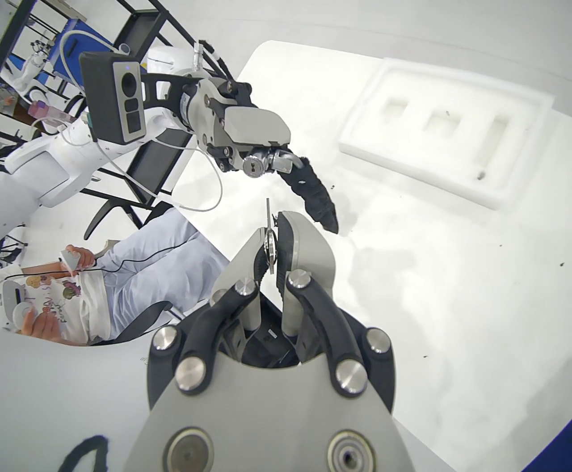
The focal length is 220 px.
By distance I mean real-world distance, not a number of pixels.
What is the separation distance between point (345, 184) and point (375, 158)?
0.257 feet

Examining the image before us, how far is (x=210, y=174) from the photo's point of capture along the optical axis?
2.107 ft

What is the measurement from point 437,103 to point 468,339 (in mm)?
422

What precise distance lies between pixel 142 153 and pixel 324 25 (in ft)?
4.390

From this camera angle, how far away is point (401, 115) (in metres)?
0.405

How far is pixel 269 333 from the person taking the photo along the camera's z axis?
824mm

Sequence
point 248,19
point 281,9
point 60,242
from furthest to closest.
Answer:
point 60,242 > point 248,19 > point 281,9

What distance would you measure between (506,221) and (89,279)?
3.682 ft

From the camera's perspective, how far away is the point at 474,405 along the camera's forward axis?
0.984ft

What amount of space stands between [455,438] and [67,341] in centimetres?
95.4

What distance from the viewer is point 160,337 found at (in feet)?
0.218

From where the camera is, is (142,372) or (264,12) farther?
(264,12)

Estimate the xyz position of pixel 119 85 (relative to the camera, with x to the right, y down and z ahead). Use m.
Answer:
(-0.129, -0.114, 0.164)

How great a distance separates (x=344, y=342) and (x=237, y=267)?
58 mm

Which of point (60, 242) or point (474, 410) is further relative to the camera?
point (60, 242)

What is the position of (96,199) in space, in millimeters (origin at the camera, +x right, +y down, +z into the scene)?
(-1977, -288, 2243)

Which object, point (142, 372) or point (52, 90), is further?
point (52, 90)

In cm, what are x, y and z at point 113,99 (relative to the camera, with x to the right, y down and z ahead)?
(-13.5, -10.3, 16.6)

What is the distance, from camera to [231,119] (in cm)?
17.1

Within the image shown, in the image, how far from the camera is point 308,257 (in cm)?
9.6

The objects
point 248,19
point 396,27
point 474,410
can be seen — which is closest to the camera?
point 474,410

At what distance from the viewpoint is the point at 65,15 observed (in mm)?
2880

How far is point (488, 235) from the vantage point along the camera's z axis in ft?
1.105
